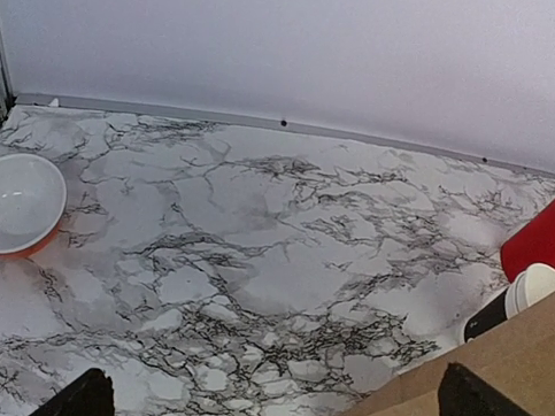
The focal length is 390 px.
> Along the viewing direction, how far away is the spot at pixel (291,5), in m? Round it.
Approximately 0.43 metres.
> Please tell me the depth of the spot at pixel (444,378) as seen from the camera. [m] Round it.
Approximately 0.09 metres.
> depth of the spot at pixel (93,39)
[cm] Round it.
Approximately 44 centimetres.
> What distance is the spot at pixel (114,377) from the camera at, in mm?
Approximately 302 millimetres.
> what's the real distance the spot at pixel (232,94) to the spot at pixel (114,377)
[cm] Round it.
Approximately 40 centimetres.
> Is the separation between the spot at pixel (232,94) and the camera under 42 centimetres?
No.
